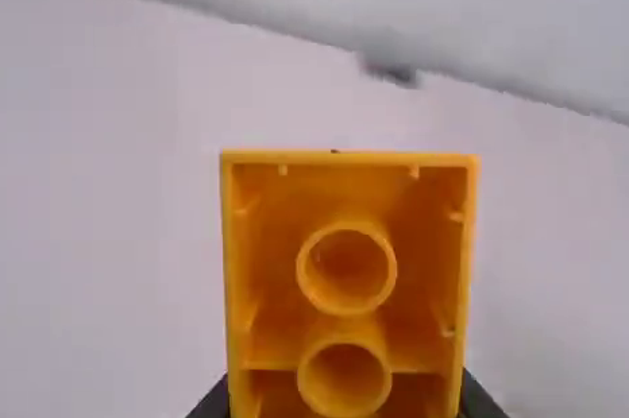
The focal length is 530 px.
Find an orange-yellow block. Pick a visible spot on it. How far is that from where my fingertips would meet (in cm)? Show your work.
Where the fingertips would meet: pixel (344, 393), depth ≈ 9.5 cm
Orange-yellow block: pixel (347, 399), depth ≈ 7.4 cm
Ahead = object depth - fingertip depth = 7.4 - 9.5 = -2.1 cm
Right of the fingertips ≈ 0.0 cm
Down from the fingertips ≈ -0.7 cm
Distance = √(ahead² + right² + down²) = √((-2.1)² + 0.0² + (-0.7)²) = 2.2 cm
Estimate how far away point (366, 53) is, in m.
0.56
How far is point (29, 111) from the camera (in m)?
0.33
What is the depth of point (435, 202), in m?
0.07
